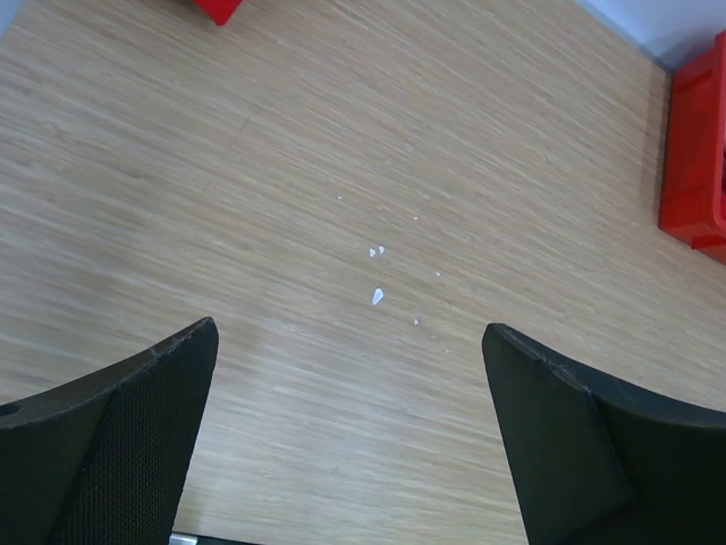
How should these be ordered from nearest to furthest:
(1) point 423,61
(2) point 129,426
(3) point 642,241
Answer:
1. (2) point 129,426
2. (1) point 423,61
3. (3) point 642,241

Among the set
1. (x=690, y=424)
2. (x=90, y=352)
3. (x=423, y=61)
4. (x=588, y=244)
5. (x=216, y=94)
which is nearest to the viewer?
(x=690, y=424)

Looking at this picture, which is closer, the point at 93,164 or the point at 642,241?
the point at 93,164

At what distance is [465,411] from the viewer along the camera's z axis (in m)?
0.438

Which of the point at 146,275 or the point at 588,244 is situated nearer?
the point at 146,275

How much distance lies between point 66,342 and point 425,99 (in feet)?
1.296

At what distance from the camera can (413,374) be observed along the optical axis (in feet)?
1.380

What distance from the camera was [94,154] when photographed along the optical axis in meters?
0.338

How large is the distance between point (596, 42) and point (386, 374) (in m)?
0.533

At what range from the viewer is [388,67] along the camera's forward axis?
45.6 cm

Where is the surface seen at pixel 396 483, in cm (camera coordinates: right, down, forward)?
(2.9, 18.8, 40.0)

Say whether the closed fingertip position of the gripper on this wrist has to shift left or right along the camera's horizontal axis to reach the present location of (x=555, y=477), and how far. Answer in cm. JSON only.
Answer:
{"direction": "right", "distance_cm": 4.6}

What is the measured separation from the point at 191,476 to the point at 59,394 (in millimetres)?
292

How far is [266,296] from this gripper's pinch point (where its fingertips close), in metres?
0.240

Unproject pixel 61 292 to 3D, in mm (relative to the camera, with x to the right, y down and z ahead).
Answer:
(-218, 12, 318)

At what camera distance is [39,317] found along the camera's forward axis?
0.311 meters

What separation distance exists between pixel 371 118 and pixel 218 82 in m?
0.145

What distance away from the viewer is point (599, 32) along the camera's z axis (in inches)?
23.68

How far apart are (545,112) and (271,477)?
499mm

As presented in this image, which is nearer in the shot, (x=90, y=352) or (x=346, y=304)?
(x=90, y=352)

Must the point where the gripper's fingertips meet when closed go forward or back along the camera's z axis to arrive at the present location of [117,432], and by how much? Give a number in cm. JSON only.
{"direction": "back", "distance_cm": 6.4}

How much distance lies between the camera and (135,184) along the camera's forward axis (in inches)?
13.66

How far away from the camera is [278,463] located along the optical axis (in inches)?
14.26

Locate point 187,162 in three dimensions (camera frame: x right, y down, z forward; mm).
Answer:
(-145, -92, 365)

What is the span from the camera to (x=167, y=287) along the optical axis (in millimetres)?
347

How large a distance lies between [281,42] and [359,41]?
81 millimetres

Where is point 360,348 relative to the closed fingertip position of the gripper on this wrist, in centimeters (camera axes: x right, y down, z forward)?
(0.0, 4.8, 25.4)
